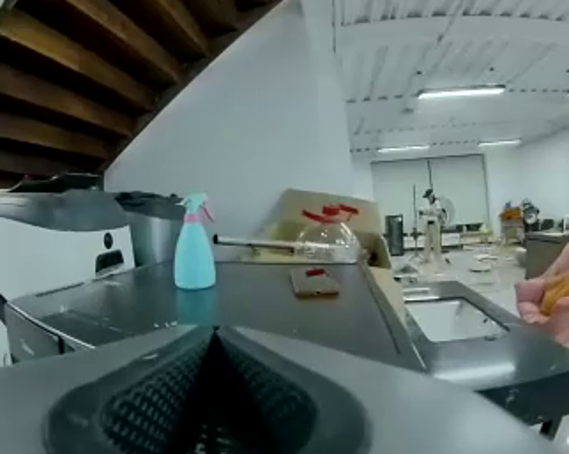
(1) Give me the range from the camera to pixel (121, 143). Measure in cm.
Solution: Somewhere near 172.0 cm.
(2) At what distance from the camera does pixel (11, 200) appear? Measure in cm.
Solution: Close to 48.8 cm.
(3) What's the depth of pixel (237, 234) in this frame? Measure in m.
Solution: It's roughly 1.766 m from the lens.
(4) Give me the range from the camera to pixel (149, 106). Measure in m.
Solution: I'd say 1.620 m.
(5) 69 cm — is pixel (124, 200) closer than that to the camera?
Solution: No
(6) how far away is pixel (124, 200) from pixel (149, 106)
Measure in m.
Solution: The distance is about 0.870 m.
